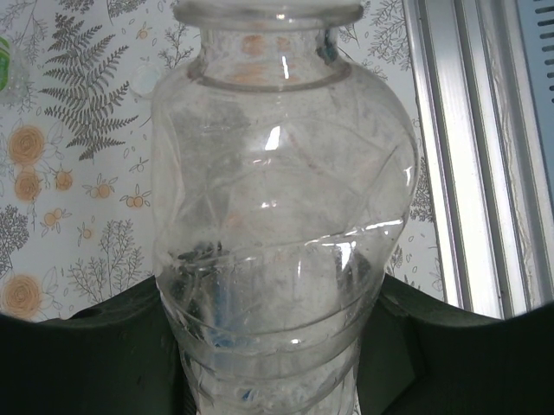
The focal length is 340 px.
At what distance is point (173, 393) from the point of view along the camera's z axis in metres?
0.09

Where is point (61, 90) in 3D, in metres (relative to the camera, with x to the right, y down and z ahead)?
(-0.210, -0.117, 0.333)

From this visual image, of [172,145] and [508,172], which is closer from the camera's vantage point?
[508,172]

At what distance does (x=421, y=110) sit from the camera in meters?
0.29

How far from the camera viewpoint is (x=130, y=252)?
0.31 meters

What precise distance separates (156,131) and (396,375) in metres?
0.31

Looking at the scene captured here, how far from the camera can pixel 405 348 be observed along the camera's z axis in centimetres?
6.6

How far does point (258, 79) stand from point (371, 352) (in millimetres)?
274

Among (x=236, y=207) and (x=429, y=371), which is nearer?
(x=429, y=371)

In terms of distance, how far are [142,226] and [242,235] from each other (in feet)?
0.31

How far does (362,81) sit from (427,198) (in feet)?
0.39

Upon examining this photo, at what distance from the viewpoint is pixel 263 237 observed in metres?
0.29

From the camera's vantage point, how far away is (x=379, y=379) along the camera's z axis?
8.5cm

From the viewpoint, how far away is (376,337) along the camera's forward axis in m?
0.09

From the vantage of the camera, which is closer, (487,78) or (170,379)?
(170,379)

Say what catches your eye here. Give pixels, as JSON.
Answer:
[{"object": "clear bottle", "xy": [277, 190]}]

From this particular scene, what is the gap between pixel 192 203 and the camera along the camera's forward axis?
0.31 metres

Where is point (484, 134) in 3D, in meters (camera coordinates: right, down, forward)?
(0.174, -0.061, 0.278)
